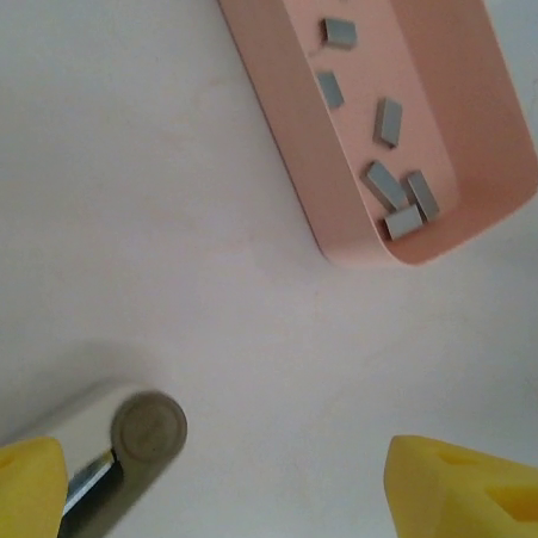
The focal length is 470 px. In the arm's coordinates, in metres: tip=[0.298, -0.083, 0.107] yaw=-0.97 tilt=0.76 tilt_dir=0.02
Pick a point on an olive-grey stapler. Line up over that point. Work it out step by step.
Olive-grey stapler: pixel (128, 447)
Where the gripper would land: (130, 424)
Error right in the image ≈ 0.000 m
Error up in the image ≈ -0.007 m
Image right, in the arm's axes = (cos(yaw), sin(yaw)) = (cos(-0.97), sin(-0.97)) = (0.565, -0.825)
Image up, in the arm's axes = (-sin(yaw), cos(yaw)) = (0.825, 0.565)
Move = error right * image right + error up * image up = 0.000 * (0.565, -0.825) + (-0.007) * (0.825, 0.565) = (-0.006, -0.004) m
Goal = tip + move = (0.298, -0.083) + (-0.006, -0.004) = (0.292, -0.087) m
Distance to move = sqrt((-0.006)^2 + (-0.004)^2) = 0.007 m
Lined up before the move (within 0.02 m)? 0.007 < 0.02, so yes
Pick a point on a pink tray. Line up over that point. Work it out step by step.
Pink tray: pixel (303, 167)
Where the gripper would land: (130, 424)
Error right in the image ≈ 0.079 m
Error up in the image ≈ 0.105 m
Image right, in the arm's axes = (cos(yaw), sin(yaw)) = (cos(-0.97), sin(-0.97)) = (0.565, -0.825)
Image up, in the arm's axes = (-sin(yaw), cos(yaw)) = (0.825, 0.565)
Move = error right * image right + error up * image up = 0.079 * (0.565, -0.825) + 0.105 * (0.825, 0.565) = (0.131, -0.006) m
Goal = tip + move = (0.298, -0.083) + (0.131, -0.006) = (0.429, -0.089) m
Distance to move = sqrt(0.131^2 + (-0.006)^2) = 0.131 m
Lined up before the move (within 0.02 m)? 0.131 >= 0.02, so no
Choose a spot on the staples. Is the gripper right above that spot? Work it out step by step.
Staples: pixel (384, 181)
Where the gripper would land: (130, 424)
Error right in the image ≈ 0.137 m
Error up in the image ≈ 0.111 m
Image right, in the arm's axes = (cos(yaw), sin(yaw)) = (cos(-0.97), sin(-0.97)) = (0.565, -0.825)
Image up, in the arm's axes = (-sin(yaw), cos(yaw)) = (0.825, 0.565)
Move = error right * image right + error up * image up = 0.137 * (0.565, -0.825) + 0.111 * (0.825, 0.565) = (0.169, -0.050) m
Goal = tip + move = (0.298, -0.083) + (0.169, -0.050) = (0.467, -0.133) m
Distance to move = sqrt(0.169^2 + (-0.050)^2) = 0.176 m
Lined up (within 0.02 m)? 0.176 >= 0.02, so no
